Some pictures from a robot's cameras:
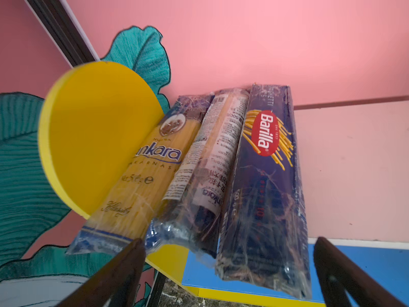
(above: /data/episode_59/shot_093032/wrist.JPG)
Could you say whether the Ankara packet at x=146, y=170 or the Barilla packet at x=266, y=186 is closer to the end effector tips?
the Barilla packet

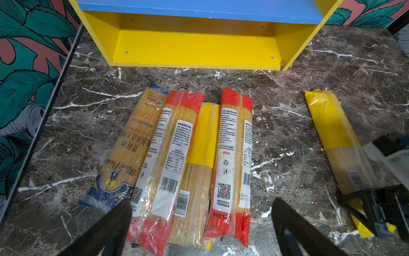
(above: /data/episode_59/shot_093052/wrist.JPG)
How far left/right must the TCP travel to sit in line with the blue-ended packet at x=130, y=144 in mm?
136 millimetres to the left

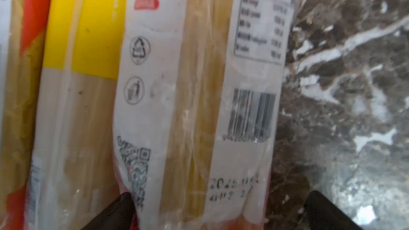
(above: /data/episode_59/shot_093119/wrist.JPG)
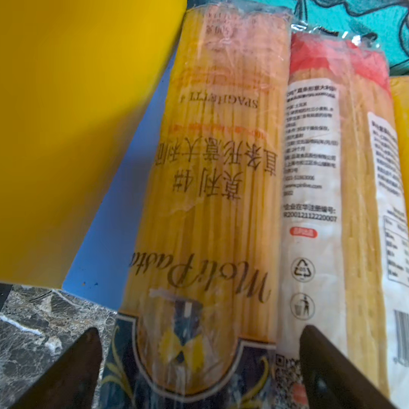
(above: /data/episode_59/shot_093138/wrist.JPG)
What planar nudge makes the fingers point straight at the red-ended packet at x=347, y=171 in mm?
78 millimetres to the right, 38 millimetres up

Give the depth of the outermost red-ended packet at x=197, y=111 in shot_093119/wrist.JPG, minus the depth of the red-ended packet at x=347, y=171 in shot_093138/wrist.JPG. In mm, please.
-66 millimetres

